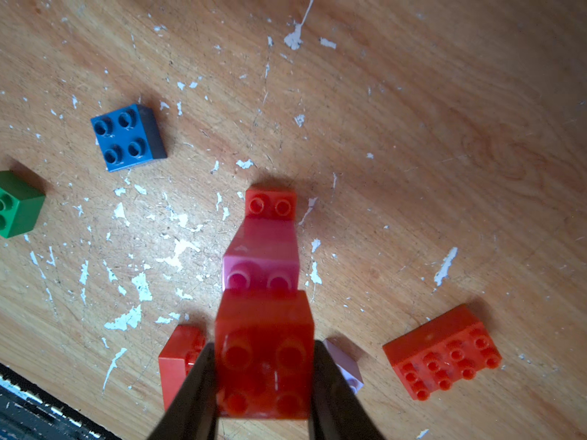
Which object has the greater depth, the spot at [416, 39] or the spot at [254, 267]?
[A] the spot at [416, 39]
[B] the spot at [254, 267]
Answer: A
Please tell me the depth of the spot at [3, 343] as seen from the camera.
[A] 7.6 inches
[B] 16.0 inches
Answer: A
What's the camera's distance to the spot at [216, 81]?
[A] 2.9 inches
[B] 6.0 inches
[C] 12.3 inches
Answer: B
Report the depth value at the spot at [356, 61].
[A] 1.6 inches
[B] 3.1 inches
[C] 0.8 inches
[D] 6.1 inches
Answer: D
